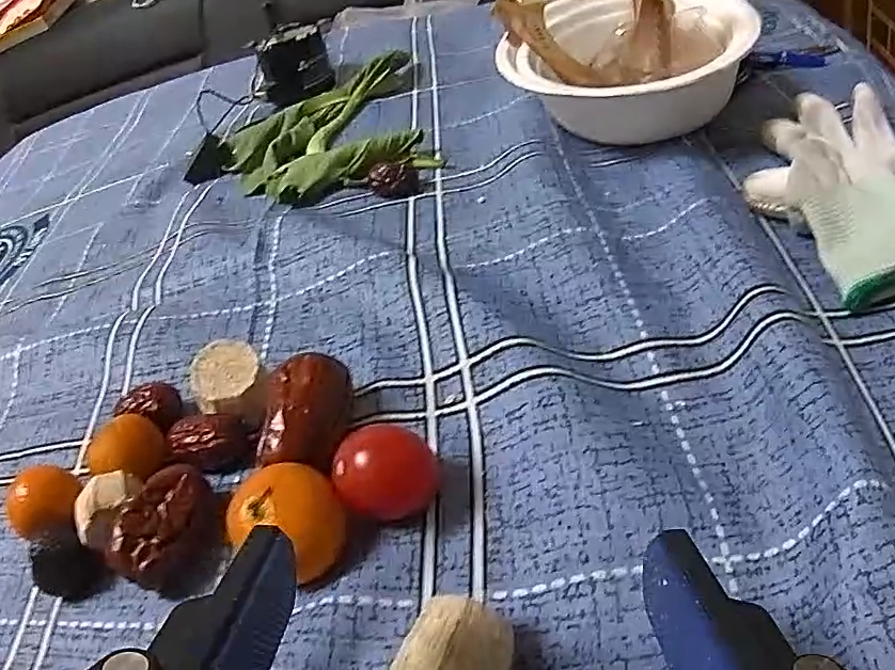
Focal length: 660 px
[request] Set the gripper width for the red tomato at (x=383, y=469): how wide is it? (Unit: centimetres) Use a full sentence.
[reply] From the image, the width of the red tomato at (x=383, y=469) is estimated at 3.0 cm.
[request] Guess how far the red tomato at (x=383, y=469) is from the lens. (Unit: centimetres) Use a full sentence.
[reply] Measured from the camera, the red tomato at (x=383, y=469) is 17.9 cm away.
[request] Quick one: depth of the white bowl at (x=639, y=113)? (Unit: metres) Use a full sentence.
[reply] The white bowl at (x=639, y=113) appears at a camera distance of 0.296 m.
